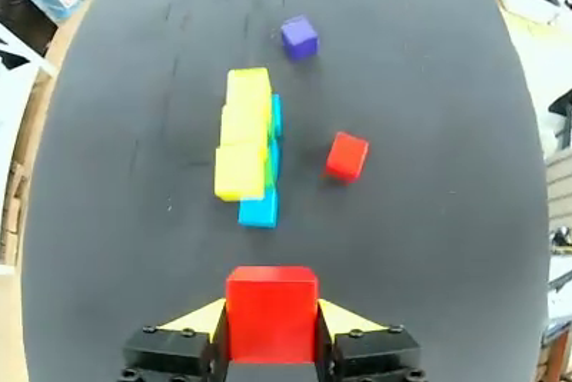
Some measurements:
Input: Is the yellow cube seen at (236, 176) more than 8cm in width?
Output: no
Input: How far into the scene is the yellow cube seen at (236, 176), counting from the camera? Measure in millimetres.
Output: around 204mm
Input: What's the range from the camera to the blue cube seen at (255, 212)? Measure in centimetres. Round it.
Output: around 26cm
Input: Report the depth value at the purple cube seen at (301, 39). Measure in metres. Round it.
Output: around 0.29m
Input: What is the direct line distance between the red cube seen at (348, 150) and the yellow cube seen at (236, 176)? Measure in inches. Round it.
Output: around 4in
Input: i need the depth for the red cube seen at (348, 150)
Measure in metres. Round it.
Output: around 0.26m
